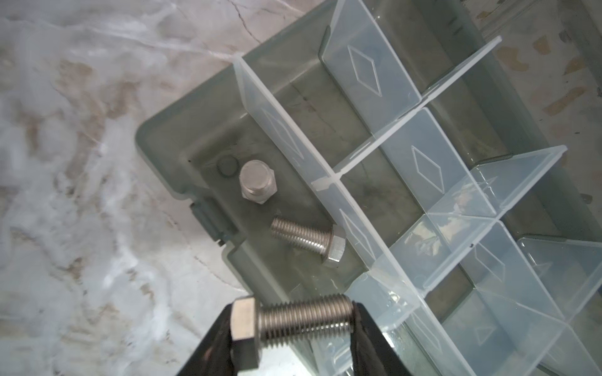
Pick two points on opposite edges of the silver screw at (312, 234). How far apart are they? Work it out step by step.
Physical size ≈ 4.7 cm
Edge pixels: (278, 216), (343, 251)
Size in the image = √((343 - 278)² + (251 - 216)²) = 74 px
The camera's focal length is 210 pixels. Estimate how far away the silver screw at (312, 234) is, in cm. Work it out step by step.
Depth = focal length × physical size / size in the image = 210 × 4.7 / 74 = 13.3 cm
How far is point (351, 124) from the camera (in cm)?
16.4
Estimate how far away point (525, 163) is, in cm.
13.5
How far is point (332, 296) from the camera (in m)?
0.092
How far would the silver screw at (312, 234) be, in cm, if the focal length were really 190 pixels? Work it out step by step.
Depth = focal length × physical size / size in the image = 190 × 4.7 / 74 = 12.1 cm
